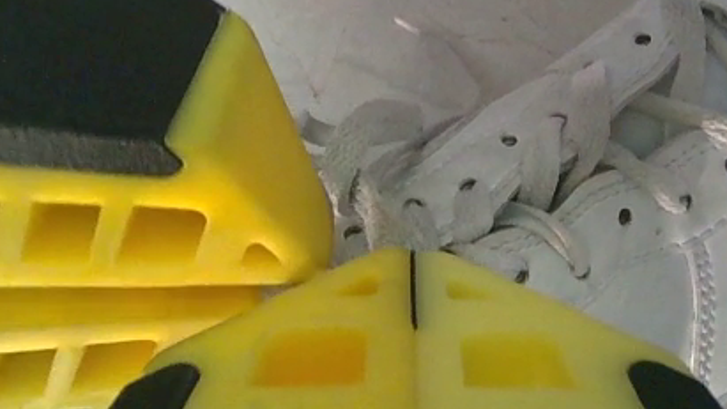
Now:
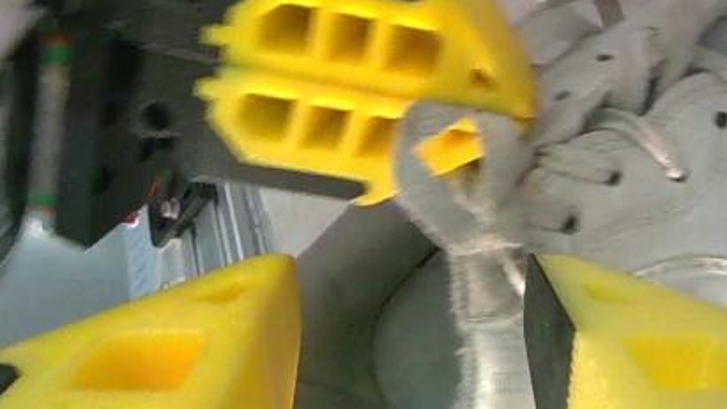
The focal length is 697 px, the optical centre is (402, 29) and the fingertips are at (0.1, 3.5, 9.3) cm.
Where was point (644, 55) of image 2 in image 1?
[556, 150]
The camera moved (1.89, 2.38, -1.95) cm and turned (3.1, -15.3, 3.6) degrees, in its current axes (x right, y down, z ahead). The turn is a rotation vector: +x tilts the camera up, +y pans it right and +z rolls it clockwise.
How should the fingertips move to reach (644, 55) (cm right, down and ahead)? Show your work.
Match in image 1: (556, 150)
Lens distortion: small
Without the rotation = (556, 150) rotated by (-3.1, 15.3, -3.6) degrees = (782, 187)
Disparity in x = 782 − 644 = 138 px
Pixels from centre = 782 − 402 = 380 px
Depth = (focal length × move right − pixels from centre × move ahead) / disparity = (697 × 1.89 − 380 × (-1.95)) / 138 = (1317.33 − (-741)) / 138 = 2058.33 / 138 = 14.9 cm
Right of the camera = (x − centre x) × depth / focal length = (644 − 402) × 14.9 / 697 = 5.2 cm
Down from the camera = (y − centre y) × depth / focal length = (55 − 29) × 14.9 / 697 = 0.6 cm
Offset = (right, down, depth) − fingertips = (5.2, 0.6, 14.9) − (0.1, 3.5, 9.3) = (5.1, -2.9, 5.6) cm
Between the fingers? no
